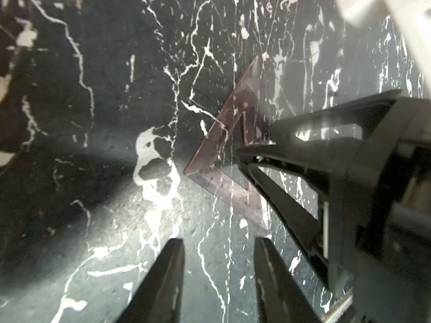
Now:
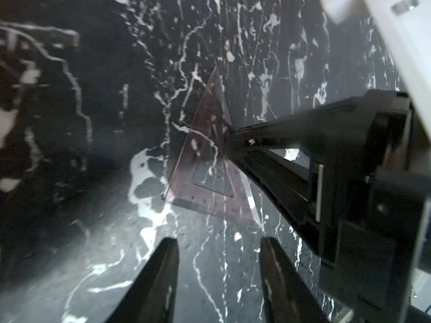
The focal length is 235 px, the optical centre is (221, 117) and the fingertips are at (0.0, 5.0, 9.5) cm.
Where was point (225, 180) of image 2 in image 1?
[233, 165]
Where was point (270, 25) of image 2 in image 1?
[287, 2]
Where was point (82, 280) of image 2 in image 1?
[83, 263]
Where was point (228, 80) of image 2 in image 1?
[241, 59]
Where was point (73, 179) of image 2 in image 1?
[74, 156]
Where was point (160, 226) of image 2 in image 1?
[165, 210]
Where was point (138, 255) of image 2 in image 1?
[142, 239]
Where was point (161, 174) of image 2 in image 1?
[168, 156]
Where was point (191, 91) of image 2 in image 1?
[202, 68]
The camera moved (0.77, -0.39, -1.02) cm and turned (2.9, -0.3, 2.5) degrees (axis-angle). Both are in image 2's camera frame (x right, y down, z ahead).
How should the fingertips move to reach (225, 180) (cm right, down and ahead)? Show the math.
Match in image 1: (233, 165)
Lens distortion: small
With the camera's turn undone = (233, 165) rotated by (-2.9, 0.3, -2.5) degrees = (237, 177)
Shift in x = 237 - 225 = 12 px
Pixels from centre = 237 - 221 = 16 px
Depth = (focal length * move right - pixels from centre * move ahead) / shift = (235 * 0.77 - 16 * (-1.02)) / 12 = (180.95 - (-16.32)) / 12 = 197.27 / 12 = 16.4 cm
Right of the camera ≈ 0.3 cm
Down from the camera ≈ 4.1 cm
Offset = (right, down, depth) - fingertips = (0.3, 4.1, 16.4) - (0.0, 5.0, 9.5) = (0.3, -0.9, 6.9) cm
If I closed now, would that point be between the fingertips? no
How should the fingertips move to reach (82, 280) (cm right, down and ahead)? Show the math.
Match in image 1: (83, 263)
Lens distortion: small
With the camera's turn undone = (83, 263) rotated by (-2.9, 0.3, -2.5) degrees = (87, 286)
Shift in y = 286 - 280 = 6 px, too small to triangulate
Estimated depth ≈ 11.4 cm
Right of the camera ≈ -6.7 cm
Down from the camera ≈ 7.4 cm
Offset = (right, down, depth) - fingertips = (-6.7, 7.4, 11.4) - (0.0, 5.0, 9.5) = (-6.7, 2.4, 1.9) cm
If I closed now, would that point be between the fingertips? no
